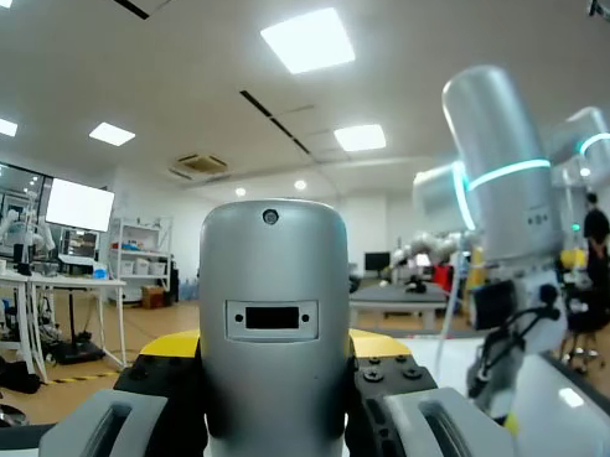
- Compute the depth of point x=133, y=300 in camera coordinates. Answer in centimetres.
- about 379.5 cm
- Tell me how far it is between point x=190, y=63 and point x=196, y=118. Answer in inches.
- about 39.1 in
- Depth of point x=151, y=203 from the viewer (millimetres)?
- about 4481 mm
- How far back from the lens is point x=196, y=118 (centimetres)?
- about 281.7 cm
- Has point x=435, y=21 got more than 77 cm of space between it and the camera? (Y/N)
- Y
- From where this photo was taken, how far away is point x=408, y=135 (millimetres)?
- about 3254 mm
